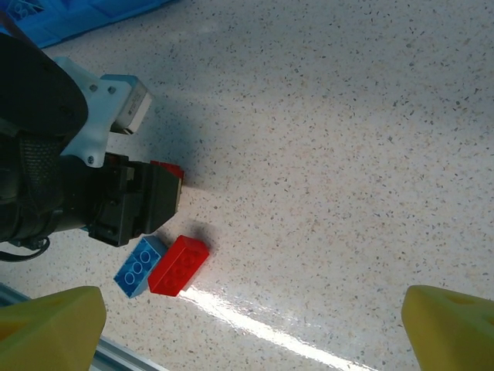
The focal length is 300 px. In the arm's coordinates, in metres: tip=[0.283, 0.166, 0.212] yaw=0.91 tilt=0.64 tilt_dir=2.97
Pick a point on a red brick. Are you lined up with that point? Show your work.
Red brick: at (177, 265)
Where the gripper would land, going straight down: (323, 243)
Gap right in the picture ≈ -0.140 m
Gap up in the picture ≈ -0.022 m
Picture right, in the arm's axes = (cos(yaw), sin(yaw)) = (cos(0.91), sin(0.91)) = (0.614, 0.790)
Picture up, in the arm's axes = (-sin(yaw), cos(yaw)) = (-0.790, 0.614)
Move = gap right × picture right + gap up × picture up = -0.140 × (0.614, 0.790) + (-0.022) × (-0.790, 0.614) = (-0.069, -0.124) m
New position = tip + move = (0.283, 0.166) + (-0.069, -0.124) = (0.214, 0.042) m
Distance to move = √((-0.069)² + (-0.124)²) = 0.142 m
Lined up (within 0.02 m)? 0.142 ≥ 0.02, so no
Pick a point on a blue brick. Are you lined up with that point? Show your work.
Blue brick: at (138, 267)
Where the gripper would land, going straight down: (323, 243)
Gap right in the picture ≈ -0.199 m
Gap up in the picture ≈ -0.028 m
Picture right, in the arm's axes = (cos(yaw), sin(yaw)) = (cos(0.91), sin(0.91)) = (0.614, 0.790)
Picture up, in the arm's axes = (-sin(yaw), cos(yaw)) = (-0.790, 0.614)
Move = gap right × picture right + gap up × picture up = -0.199 × (0.614, 0.790) + (-0.028) × (-0.790, 0.614) = (-0.100, -0.174) m
New position = tip + move = (0.283, 0.166) + (-0.100, -0.174) = (0.183, -0.008) m
Distance to move = √((-0.100)² + (-0.174)²) = 0.201 m
Lined up (within 0.02 m)? 0.201 ≥ 0.02, so no
